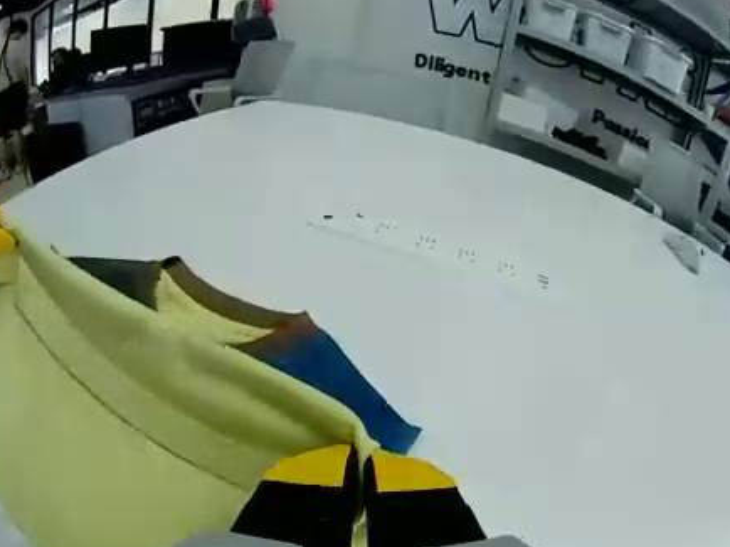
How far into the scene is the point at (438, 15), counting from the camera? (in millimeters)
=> 1891
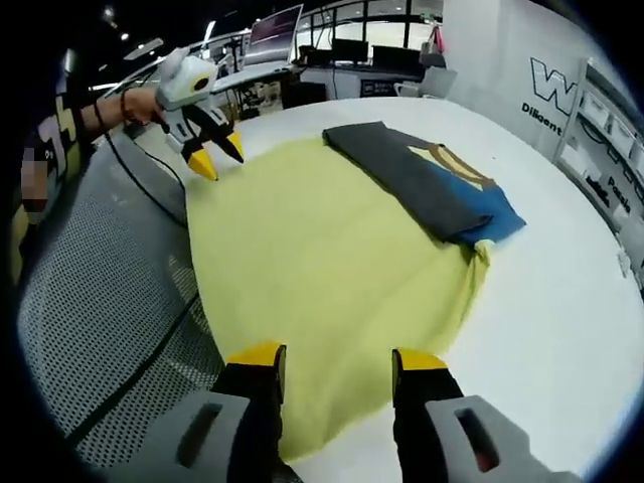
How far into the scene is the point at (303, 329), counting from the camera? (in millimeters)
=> 150
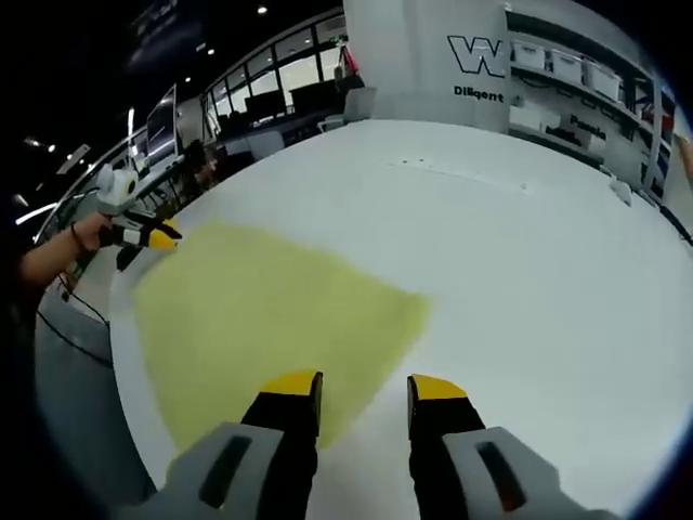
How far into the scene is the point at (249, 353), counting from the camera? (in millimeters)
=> 154
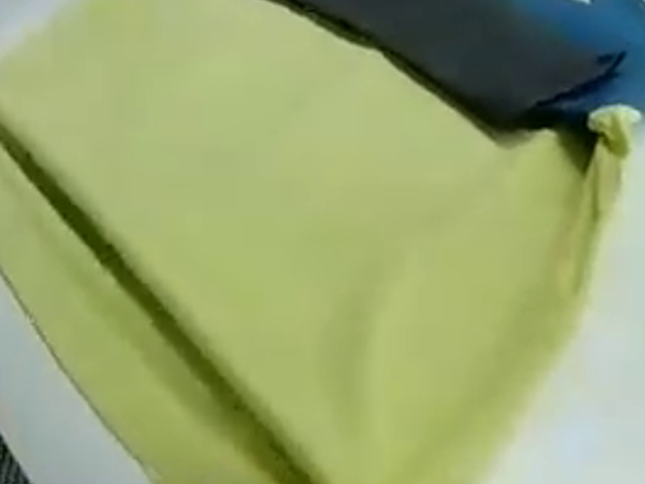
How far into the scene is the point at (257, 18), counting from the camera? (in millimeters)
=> 269
